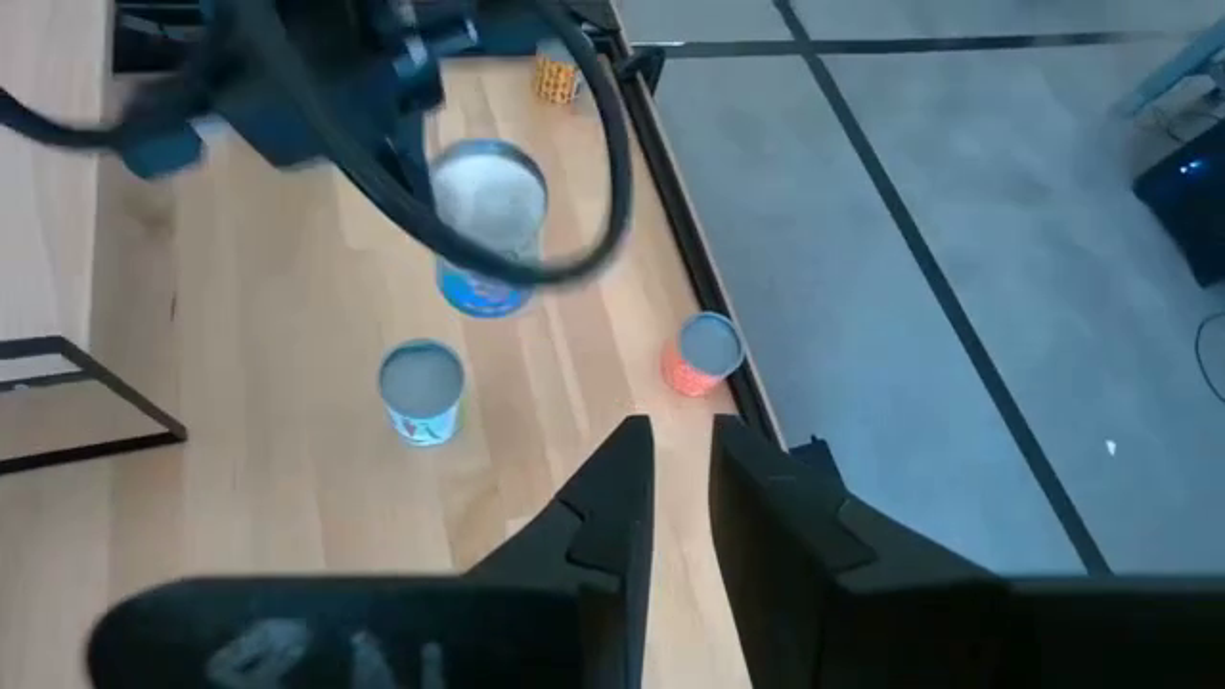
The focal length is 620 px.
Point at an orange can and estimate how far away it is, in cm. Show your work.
Pixel: (707, 355)
Endpoints: (670, 385), (731, 324)
Apparent size = √((731 − 670)² + (385 − 324)²) = 86 px
True size ≈ 8.1 cm
Depth = focal length × true size / apparent size = 620 × 8.1 / 86 = 58.4 cm
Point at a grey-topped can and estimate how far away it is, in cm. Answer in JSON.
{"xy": [423, 391], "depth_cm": 47.2}
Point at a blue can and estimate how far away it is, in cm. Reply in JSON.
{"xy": [485, 217], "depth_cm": 33.0}
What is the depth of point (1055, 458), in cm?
172.1
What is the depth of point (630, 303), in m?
0.636
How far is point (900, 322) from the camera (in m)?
1.819
